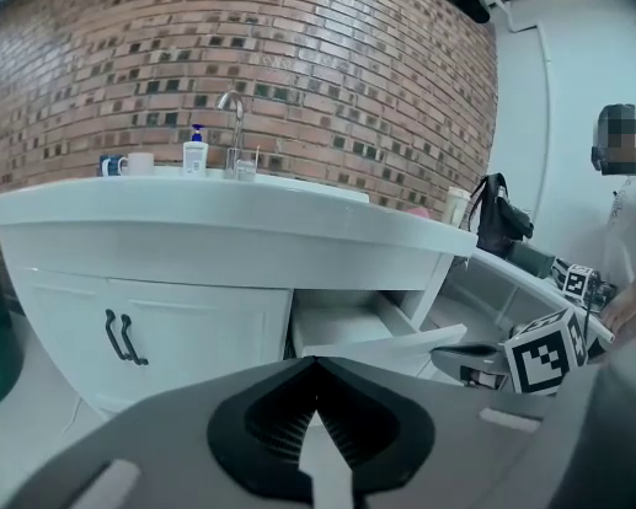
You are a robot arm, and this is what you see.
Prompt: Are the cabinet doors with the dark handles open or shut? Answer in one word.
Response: Shut

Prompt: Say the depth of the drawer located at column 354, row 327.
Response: approximately 16.2 in

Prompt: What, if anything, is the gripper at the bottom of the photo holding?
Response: The gripper does not appear to be holding anything.

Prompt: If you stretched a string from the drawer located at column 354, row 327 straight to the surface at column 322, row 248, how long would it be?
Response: approximately 9.8 in

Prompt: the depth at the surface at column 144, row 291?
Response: approximately 8.3 in

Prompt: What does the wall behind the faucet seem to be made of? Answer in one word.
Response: Brick

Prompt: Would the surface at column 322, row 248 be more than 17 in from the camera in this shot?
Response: no

